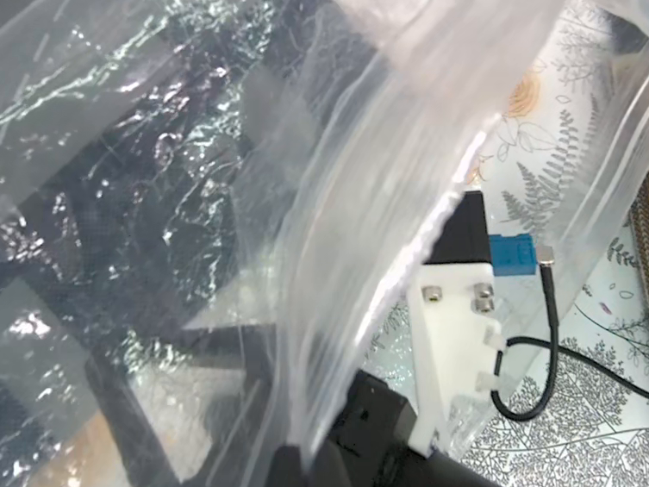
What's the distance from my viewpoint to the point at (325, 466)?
3.7 in.
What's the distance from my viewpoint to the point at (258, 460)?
7.4 in.
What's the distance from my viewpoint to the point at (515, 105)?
13.5 in.
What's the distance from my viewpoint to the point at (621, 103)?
13.5 in.
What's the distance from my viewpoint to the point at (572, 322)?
13.4 in.
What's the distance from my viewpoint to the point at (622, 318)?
13.7 in.
